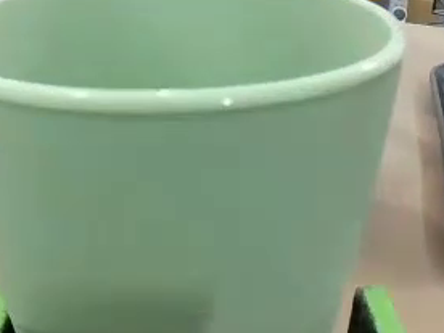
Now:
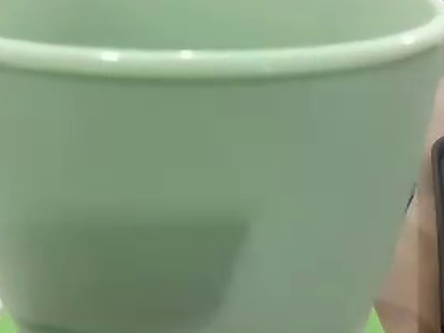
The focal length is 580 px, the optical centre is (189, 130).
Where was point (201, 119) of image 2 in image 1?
moved
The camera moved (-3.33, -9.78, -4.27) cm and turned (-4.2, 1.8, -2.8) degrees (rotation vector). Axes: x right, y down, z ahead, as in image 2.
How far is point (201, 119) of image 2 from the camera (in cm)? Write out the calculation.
Match in image 1: it moved, so can't triangulate
Estimated depth ~ 5.7 cm
